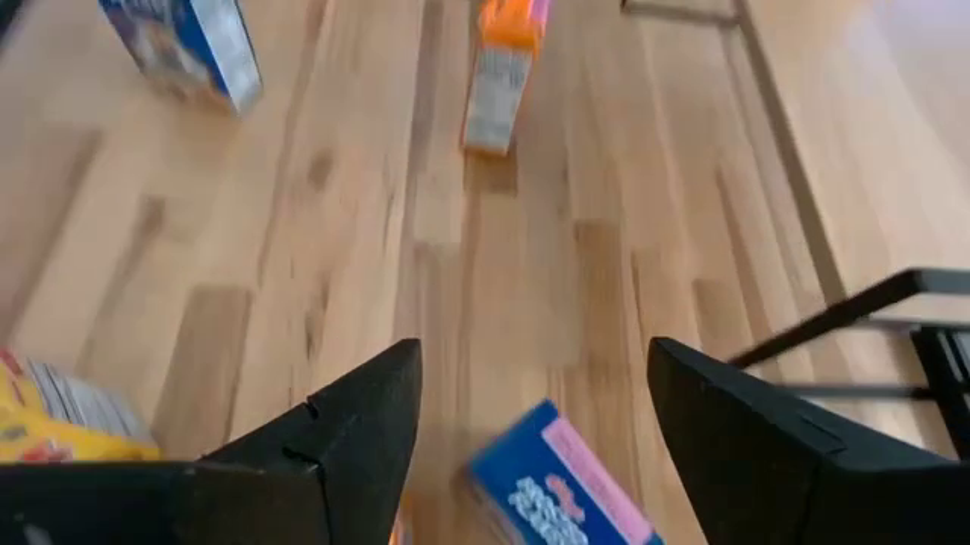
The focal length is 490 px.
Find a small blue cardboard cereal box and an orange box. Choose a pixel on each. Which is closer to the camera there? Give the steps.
Small blue cardboard cereal box: pixel (537, 467), depth ≈ 19.0 cm
Orange box: pixel (503, 38), depth ≈ 30.4 cm
Compare the depths: 19.0 < 30.4
Closer to the camera: small blue cardboard cereal box
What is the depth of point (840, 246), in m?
0.229
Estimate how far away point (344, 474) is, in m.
0.066
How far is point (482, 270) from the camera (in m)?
0.360
